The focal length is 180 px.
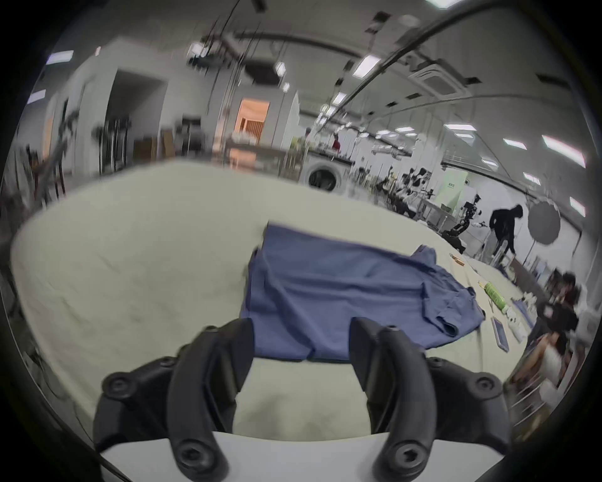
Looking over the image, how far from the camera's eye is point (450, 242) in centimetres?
324.8

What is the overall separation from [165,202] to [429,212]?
682.6cm

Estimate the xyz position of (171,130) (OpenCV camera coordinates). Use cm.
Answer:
(-385.2, -329.7, 364.6)

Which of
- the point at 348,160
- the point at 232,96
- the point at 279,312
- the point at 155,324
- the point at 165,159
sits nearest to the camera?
the point at 155,324

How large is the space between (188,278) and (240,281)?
0.08 m

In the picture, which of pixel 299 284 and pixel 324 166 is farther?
pixel 324 166

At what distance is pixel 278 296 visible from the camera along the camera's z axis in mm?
252

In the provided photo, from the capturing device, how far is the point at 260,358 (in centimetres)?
17.4

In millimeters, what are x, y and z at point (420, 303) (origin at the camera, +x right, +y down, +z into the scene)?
(274, 144, 336)

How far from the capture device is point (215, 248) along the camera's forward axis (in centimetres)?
31.4

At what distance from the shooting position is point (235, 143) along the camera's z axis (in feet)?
5.87

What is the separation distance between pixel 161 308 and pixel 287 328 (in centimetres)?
17.1

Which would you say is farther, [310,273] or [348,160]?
[348,160]

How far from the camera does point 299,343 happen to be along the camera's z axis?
0.666 feet

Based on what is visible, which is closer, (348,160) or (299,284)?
(299,284)

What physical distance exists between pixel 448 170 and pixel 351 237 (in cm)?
639.5

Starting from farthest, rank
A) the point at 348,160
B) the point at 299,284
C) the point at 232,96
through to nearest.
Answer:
the point at 232,96, the point at 348,160, the point at 299,284

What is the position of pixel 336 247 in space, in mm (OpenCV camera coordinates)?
(89, 15, 445)

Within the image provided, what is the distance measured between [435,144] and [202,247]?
8425mm

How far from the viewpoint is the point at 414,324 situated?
10.84 inches

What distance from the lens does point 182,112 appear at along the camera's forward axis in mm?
3789

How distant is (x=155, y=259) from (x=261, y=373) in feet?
0.81

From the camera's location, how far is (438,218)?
481.4 cm
